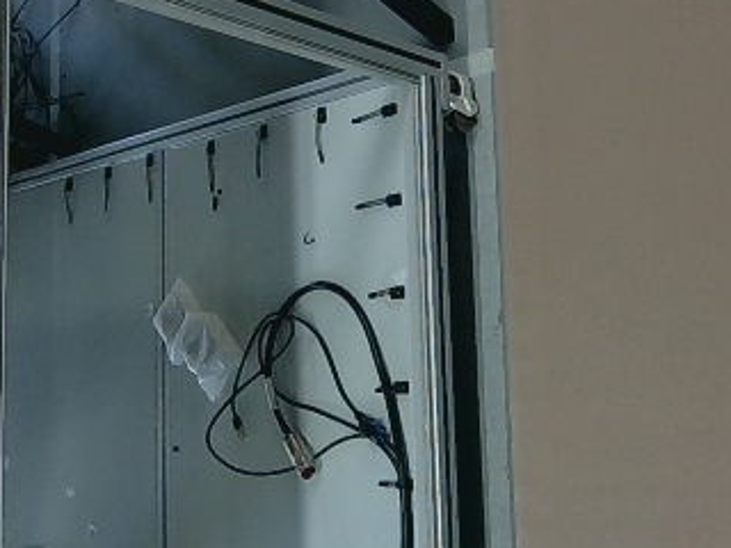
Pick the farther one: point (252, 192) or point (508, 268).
Point (252, 192).

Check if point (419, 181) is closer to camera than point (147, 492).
Yes.

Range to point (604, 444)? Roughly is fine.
0.5 m.

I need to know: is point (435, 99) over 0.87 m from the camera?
Yes.

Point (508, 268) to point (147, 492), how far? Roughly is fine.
1.3 m.

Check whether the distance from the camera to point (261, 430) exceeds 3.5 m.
No.

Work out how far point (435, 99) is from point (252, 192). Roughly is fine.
0.4 m.

